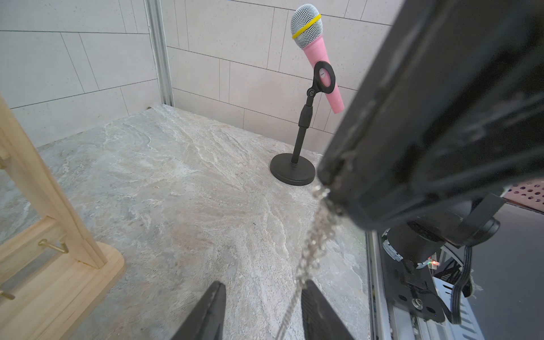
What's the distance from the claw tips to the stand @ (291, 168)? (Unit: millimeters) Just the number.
375
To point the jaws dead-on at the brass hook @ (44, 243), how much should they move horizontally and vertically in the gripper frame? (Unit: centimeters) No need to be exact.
left by 20 and down by 4
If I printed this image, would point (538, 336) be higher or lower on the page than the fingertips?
lower
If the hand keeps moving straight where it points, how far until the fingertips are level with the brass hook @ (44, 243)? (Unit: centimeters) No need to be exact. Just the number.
7
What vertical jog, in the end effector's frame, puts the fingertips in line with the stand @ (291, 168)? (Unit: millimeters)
down by 99
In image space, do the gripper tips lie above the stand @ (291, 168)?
no
